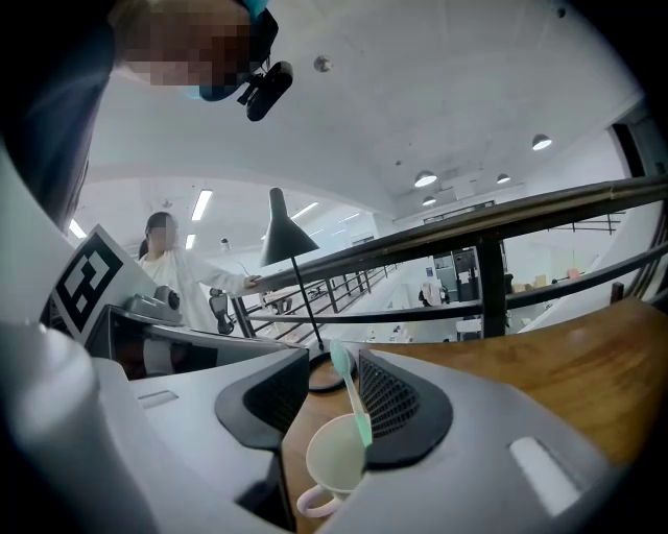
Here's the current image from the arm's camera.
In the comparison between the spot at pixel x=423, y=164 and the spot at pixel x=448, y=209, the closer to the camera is the spot at pixel x=423, y=164.
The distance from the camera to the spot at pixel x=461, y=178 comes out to 13 ft.
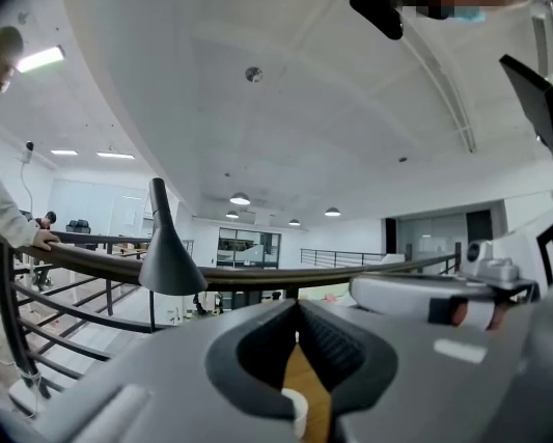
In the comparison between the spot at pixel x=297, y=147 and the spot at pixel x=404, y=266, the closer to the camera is the spot at pixel x=404, y=266.
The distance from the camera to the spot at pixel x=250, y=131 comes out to 10 ft.
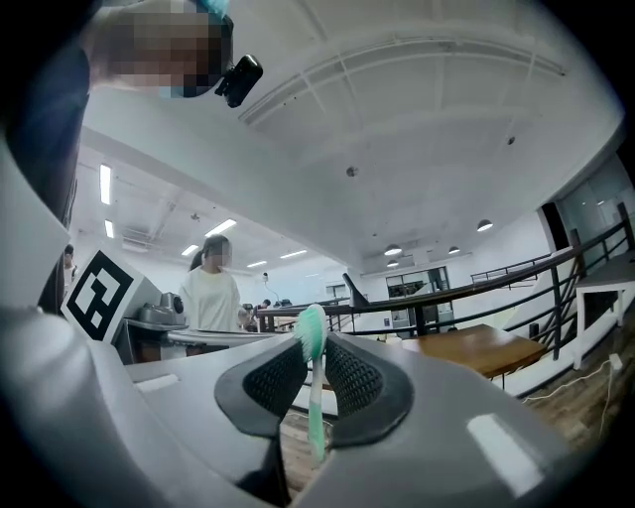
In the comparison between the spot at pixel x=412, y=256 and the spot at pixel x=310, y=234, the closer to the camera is the spot at pixel x=310, y=234.
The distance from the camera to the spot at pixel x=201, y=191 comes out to 4 ft.
